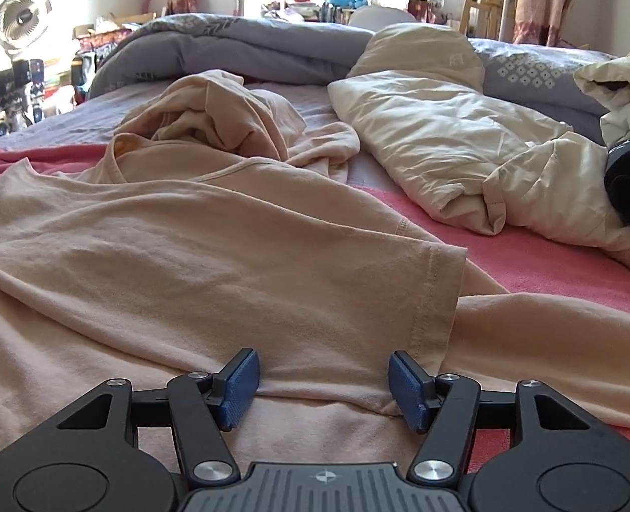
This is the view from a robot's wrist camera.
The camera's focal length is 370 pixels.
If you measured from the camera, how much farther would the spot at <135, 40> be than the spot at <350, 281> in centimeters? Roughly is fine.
About 62 centimeters.

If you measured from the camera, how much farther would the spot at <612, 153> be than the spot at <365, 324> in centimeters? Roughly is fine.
About 15 centimeters.

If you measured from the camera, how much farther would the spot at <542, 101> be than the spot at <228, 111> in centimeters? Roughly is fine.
About 39 centimeters.

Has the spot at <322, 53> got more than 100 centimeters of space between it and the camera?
No.

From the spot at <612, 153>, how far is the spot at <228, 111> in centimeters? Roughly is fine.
About 40 centimeters.

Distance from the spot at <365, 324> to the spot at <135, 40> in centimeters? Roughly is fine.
About 102 centimeters.

